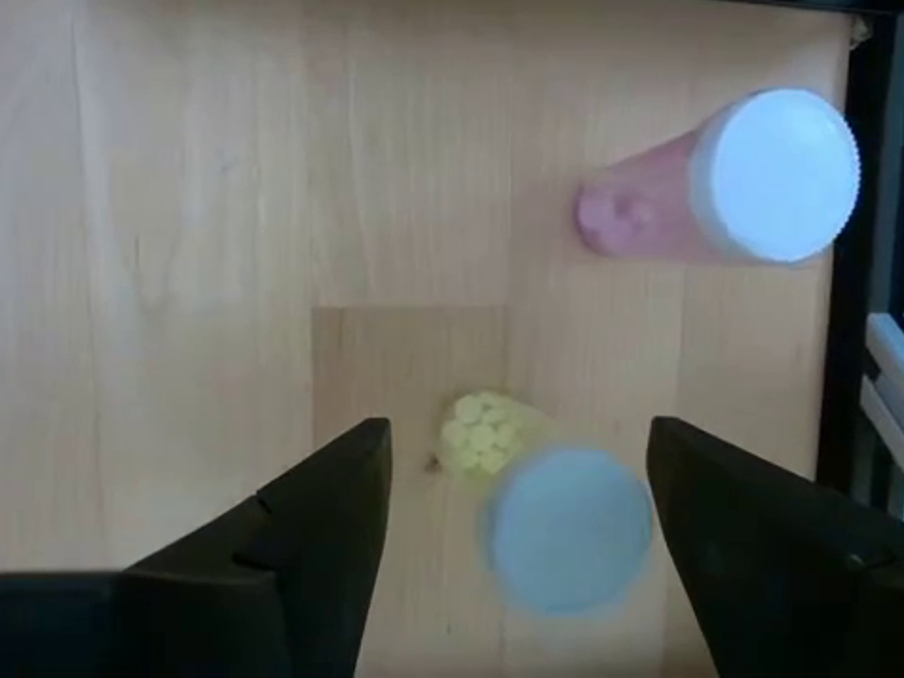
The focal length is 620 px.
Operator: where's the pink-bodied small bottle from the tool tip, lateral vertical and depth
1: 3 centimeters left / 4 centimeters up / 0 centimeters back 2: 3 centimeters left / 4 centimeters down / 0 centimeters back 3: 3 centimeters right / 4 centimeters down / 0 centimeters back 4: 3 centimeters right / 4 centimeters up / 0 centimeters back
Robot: 4
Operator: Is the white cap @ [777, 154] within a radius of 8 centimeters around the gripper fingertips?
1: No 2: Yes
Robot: 2
